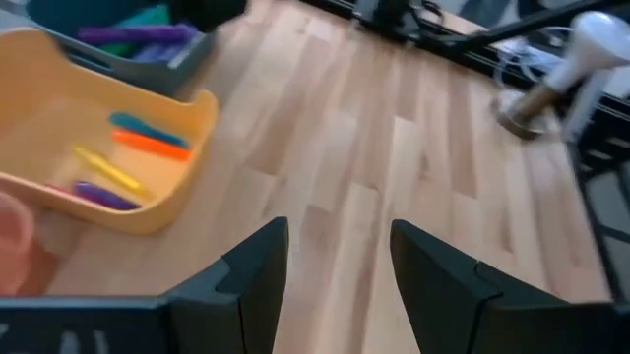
the spot at pixel column 366, row 293 further from lens than the spot at pixel column 155, row 206
Yes

Which of the spot at pixel column 24, row 243 and the spot at pixel column 135, row 239 is the camera farther from?
The spot at pixel column 135, row 239

What distance is the spot at pixel column 198, row 136 from the camera at? (Unit: cm)
Approximately 34.3 cm

How far off is the spot at pixel column 182, row 69 from whoever took this picture? (Unit: cm)
Approximately 36.8 cm

In this photo, does the spot at pixel column 322, row 295 lie less than 15 cm from the point the shot was taken from?
No

I'd like to know the distance between the spot at pixel column 24, row 243 and the spot at pixel column 198, row 136. (Unit: cm)
Approximately 17.5 cm

